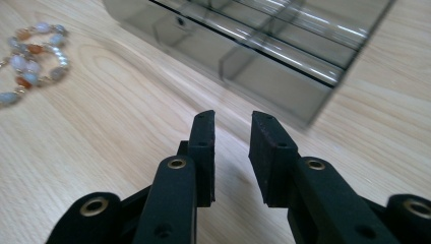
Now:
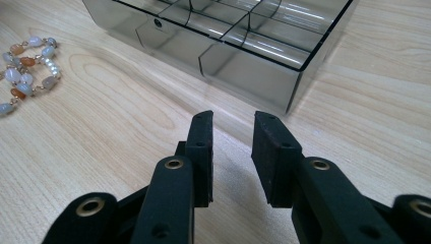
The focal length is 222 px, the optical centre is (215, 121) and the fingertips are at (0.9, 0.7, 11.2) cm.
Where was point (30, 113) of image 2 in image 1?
[35, 104]
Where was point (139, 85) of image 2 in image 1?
[153, 84]
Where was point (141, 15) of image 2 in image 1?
[159, 9]
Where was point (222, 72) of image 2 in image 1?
[240, 77]
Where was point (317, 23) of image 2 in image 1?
[338, 33]
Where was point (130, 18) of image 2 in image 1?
[145, 11]
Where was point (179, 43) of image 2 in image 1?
[195, 41]
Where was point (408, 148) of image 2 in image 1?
[428, 172]
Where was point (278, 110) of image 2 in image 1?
[296, 121]
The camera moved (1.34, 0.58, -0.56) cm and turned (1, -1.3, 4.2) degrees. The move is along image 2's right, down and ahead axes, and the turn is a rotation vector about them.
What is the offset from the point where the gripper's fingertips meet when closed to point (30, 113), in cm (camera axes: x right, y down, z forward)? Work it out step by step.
Match in image 1: (35, 104)
Lens distortion: small
Without the rotation = (35, 104) rotated by (-1, 1.3, -4.2) degrees = (43, 121)
Disparity in x = 43 - 30 = 13 px
Pixels from centre = 43 - 215 = -172 px
Depth = (focal length * move right - pixels from centre * move ahead) / disparity = (222 * 1.34 - (-172) * (-0.56)) / 13 = (297.48 - 96.32) / 13 = 201.16 / 13 = 15.5 cm
Right of the camera ~ -13.1 cm
Down from the camera ~ -0.6 cm
From the fingertips = (right, down, depth) - fingertips = (-13.1, -0.6, 15.5) - (0.9, 0.7, 11.2) = (-14.0, -1.3, 4.3) cm
Between the fingers? no
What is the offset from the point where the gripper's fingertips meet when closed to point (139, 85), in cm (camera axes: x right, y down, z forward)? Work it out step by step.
Match in image 1: (153, 84)
Lens distortion: small
Without the rotation = (153, 84) rotated by (-1, 1.3, -4.2) degrees = (156, 93)
Disparity in x = 156 - 139 = 17 px
Pixels from centre = 156 - 215 = -59 px
Depth = (focal length * move right - pixels from centre * move ahead) / disparity = (222 * 1.34 - (-59) * (-0.56)) / 17 = (297.48 - 33.04) / 17 = 264.44 / 17 = 15.6 cm
Right of the camera = (x - centre x) * depth / focal length = (139 - 215) * 15.6 / 222 = -5.3 cm
Down from the camera = (y - centre y) * depth / focal length = (85 - 121) * 15.6 / 222 = -2.5 cm
From the fingertips = (right, down, depth) - fingertips = (-5.3, -2.5, 15.6) - (0.9, 0.7, 11.2) = (-6.2, -3.2, 4.4) cm
Between the fingers? no
